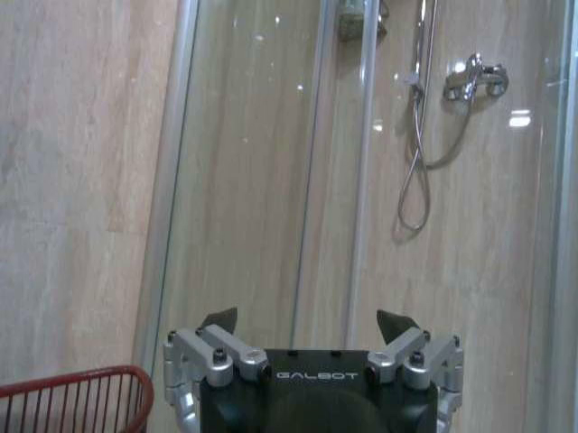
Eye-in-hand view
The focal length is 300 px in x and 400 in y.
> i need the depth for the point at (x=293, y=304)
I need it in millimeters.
Around 504 millimeters
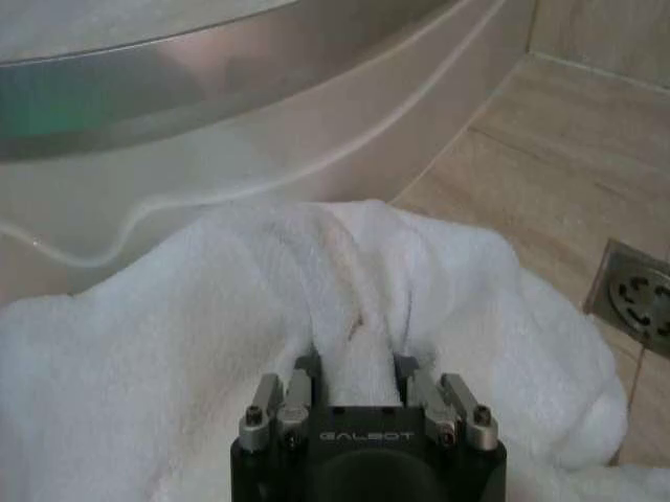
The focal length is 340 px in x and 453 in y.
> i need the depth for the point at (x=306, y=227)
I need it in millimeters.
Around 249 millimeters
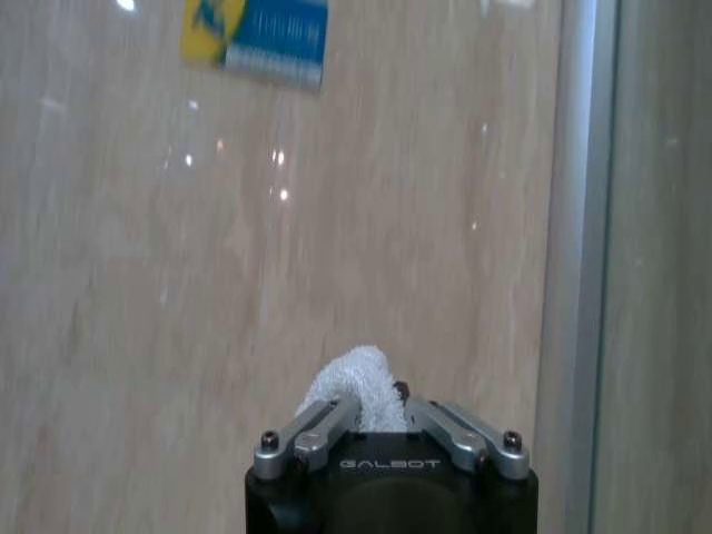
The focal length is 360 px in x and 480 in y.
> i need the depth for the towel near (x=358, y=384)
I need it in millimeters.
Around 166 millimeters
